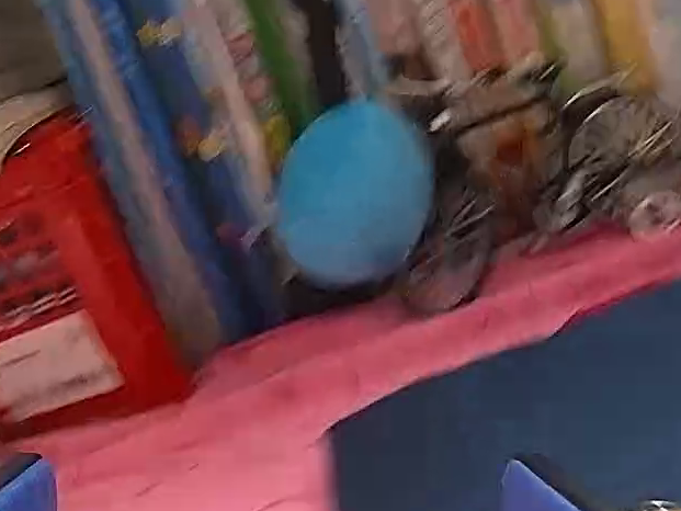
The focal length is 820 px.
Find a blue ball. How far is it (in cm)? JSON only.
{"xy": [355, 181], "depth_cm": 33.0}
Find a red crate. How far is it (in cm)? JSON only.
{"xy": [2, 309], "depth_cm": 36.9}
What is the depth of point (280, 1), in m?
0.341
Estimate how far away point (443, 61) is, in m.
0.370
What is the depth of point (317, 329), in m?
0.370
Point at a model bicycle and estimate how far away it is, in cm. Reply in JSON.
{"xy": [612, 156], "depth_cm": 36.0}
